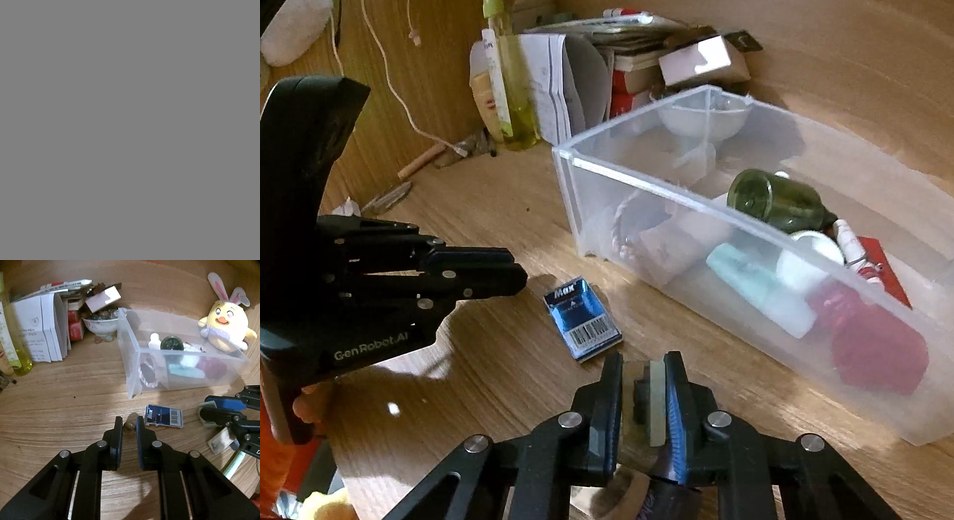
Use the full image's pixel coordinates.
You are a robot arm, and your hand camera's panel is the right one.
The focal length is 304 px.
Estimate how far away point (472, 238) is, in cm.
21.9
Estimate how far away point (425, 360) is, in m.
0.150
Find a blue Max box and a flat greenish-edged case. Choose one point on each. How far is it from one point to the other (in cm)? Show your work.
Blue Max box: pixel (582, 318), depth ≈ 15.9 cm
Flat greenish-edged case: pixel (649, 403), depth ≈ 10.7 cm
Offset in the image plane ≈ 4.3 cm
Depth offset = 15.9 - 10.7 = 5.2 cm
Straight-line distance = sqrt(offset in the image plane^2 + depth offset^2) = sqrt(4.3^2 + 5.2^2) = 6.7 cm
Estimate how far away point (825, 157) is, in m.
0.185
